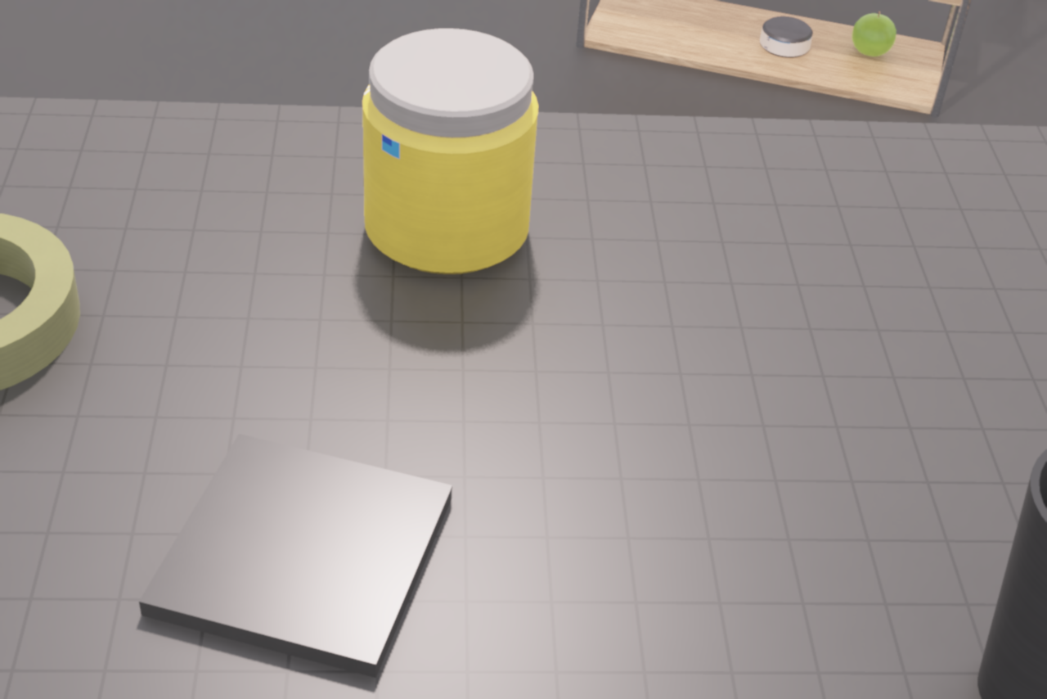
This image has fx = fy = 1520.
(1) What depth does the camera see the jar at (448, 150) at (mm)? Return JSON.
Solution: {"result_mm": 715}
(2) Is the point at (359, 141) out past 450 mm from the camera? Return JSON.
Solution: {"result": true}
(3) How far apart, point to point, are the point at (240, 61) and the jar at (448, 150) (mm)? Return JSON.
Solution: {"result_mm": 1831}
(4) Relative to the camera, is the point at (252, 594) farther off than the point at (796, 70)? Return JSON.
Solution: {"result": false}
